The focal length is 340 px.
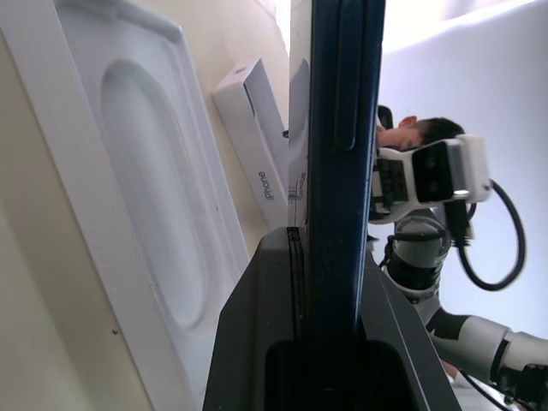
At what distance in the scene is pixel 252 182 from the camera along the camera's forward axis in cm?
40.8

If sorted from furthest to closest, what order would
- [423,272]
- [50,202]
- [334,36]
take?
[423,272] → [50,202] → [334,36]

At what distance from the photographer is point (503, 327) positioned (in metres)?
0.360

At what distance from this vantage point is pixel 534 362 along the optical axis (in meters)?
0.314

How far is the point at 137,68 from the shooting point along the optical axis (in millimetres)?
231

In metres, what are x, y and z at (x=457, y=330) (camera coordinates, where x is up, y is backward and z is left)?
(-0.138, -0.372, -0.205)

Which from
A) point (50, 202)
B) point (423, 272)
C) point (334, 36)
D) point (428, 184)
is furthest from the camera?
point (423, 272)

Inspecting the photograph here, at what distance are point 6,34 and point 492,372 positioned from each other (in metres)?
0.455

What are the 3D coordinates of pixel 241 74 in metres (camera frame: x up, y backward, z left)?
(0.156, -0.391, 0.039)

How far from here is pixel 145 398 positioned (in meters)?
0.180

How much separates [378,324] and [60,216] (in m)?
0.158

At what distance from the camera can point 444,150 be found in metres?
0.225

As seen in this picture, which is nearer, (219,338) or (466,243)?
(219,338)

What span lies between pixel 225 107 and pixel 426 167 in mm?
222

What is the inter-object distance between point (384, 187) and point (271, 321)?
20.7cm

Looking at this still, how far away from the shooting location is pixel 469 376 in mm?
355

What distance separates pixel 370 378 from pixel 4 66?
190 millimetres

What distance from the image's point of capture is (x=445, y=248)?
0.339 m

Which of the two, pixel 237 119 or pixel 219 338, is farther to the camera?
pixel 237 119

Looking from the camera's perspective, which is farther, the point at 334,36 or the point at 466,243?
the point at 466,243

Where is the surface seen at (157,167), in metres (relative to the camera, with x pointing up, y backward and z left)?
(0.028, -0.238, 0.083)

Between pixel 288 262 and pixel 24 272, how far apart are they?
0.128 m

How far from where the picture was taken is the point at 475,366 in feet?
1.130
